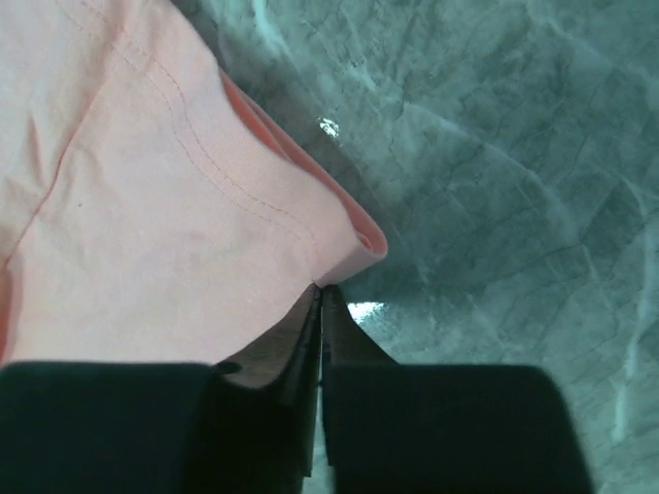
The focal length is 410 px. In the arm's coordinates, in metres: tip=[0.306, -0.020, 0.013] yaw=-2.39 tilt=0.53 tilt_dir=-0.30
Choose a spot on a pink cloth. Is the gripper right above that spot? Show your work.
Pink cloth: pixel (168, 221)
Where the gripper would land: (324, 292)
Gap right in the image ≈ -0.060 m
Gap up in the image ≈ 0.025 m
Image right, in the arm's axes = (cos(yaw), sin(yaw)) = (cos(-2.39), sin(-2.39)) = (-0.731, -0.683)
Image up, in the arm's axes = (-sin(yaw), cos(yaw)) = (0.683, -0.731)
Move = gap right × image right + gap up × image up = -0.060 × (-0.731, -0.683) + 0.025 × (0.683, -0.731) = (0.061, 0.023) m
New position = tip + move = (0.306, -0.020) + (0.061, 0.023) = (0.367, 0.003) m
Distance to move = √(0.061² + 0.023²) = 0.065 m
Lined up (within 0.02 m)? 0.065 ≥ 0.02, so no
